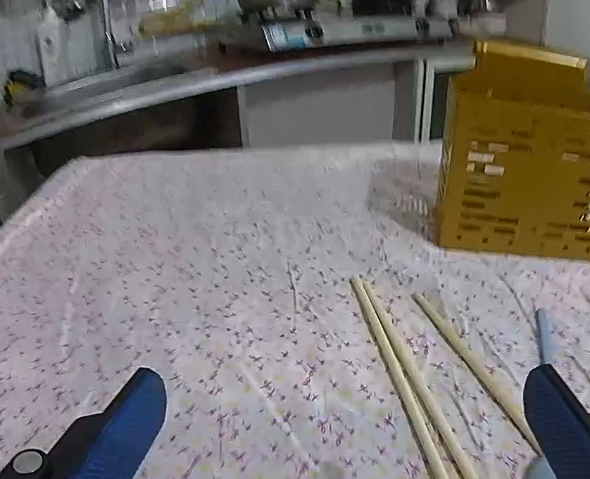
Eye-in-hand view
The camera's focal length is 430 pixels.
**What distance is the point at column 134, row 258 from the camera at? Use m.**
Around 0.355m.

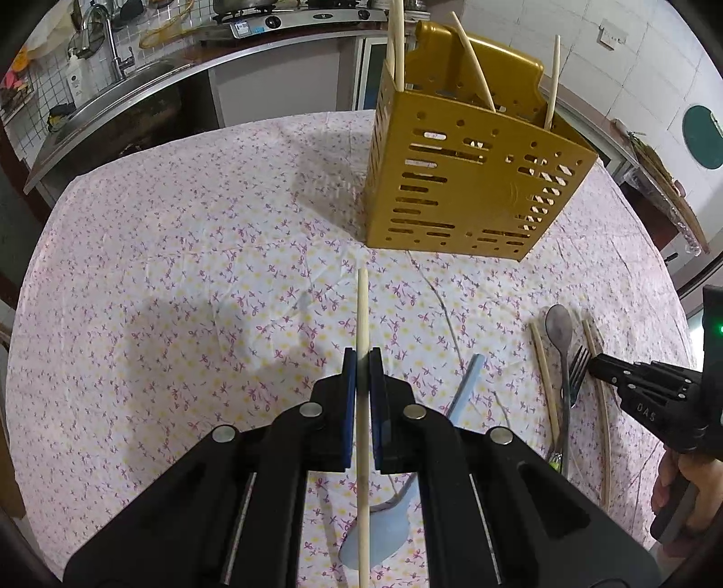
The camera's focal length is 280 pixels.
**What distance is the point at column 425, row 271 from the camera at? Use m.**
Around 0.216m.

